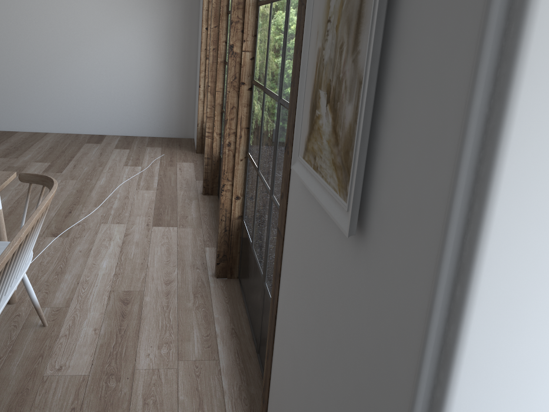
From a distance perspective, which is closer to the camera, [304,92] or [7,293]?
[304,92]

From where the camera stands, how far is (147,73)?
23.4ft

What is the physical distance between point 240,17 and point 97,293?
181cm

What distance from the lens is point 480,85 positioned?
527mm

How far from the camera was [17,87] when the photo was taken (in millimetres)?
6886

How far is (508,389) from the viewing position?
24.7 inches

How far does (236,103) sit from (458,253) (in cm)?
259

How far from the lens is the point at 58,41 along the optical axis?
6792mm

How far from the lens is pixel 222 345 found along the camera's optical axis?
2.69 metres

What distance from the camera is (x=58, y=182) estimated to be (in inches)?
198

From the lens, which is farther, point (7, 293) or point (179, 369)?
point (179, 369)

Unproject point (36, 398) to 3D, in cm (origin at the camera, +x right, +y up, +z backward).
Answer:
(-101, -82, -218)

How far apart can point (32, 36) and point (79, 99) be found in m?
1.02

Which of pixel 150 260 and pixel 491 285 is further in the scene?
pixel 150 260

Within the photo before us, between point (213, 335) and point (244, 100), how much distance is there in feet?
4.39

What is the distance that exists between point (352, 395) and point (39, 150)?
6.11 metres

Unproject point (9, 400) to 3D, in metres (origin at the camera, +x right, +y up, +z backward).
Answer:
(-1.11, -0.82, -2.15)

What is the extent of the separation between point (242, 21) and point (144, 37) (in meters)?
4.57

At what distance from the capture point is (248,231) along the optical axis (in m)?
3.04

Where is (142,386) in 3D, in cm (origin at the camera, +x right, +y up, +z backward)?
(-59, -80, -232)

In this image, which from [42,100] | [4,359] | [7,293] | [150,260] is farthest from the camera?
[42,100]

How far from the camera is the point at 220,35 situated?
4568mm

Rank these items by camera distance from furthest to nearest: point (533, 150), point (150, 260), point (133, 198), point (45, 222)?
point (133, 198) → point (45, 222) → point (150, 260) → point (533, 150)
